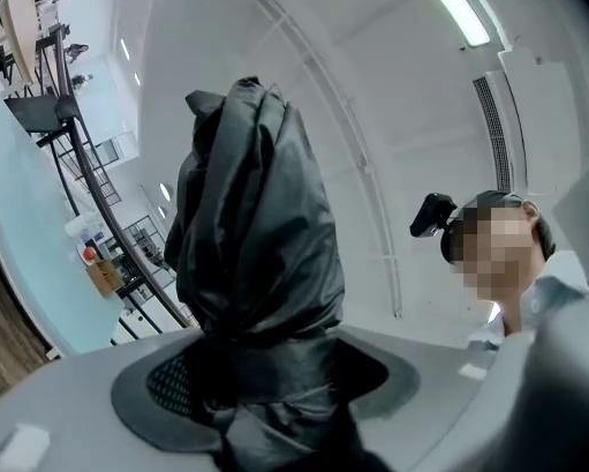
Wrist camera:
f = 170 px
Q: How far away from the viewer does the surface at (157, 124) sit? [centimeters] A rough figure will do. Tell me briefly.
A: From the lens, the surface at (157, 124) is about 291 centimeters away.
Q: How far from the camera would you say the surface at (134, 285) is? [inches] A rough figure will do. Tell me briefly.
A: Seen from the camera, the surface at (134, 285) lies at a depth of 37 inches.
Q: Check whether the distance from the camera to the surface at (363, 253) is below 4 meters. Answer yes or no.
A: yes
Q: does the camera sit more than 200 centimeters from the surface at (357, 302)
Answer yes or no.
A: yes
